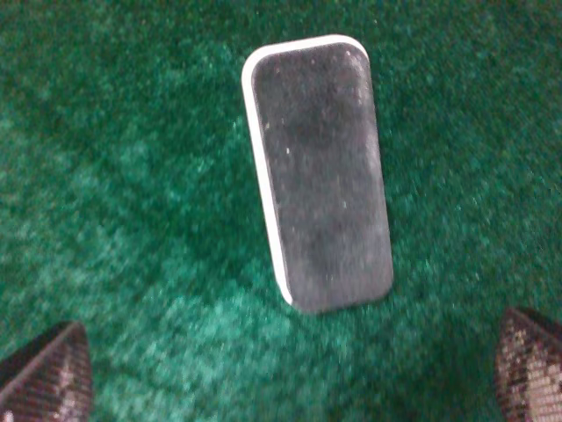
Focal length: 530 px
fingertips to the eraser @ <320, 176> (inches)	5.4
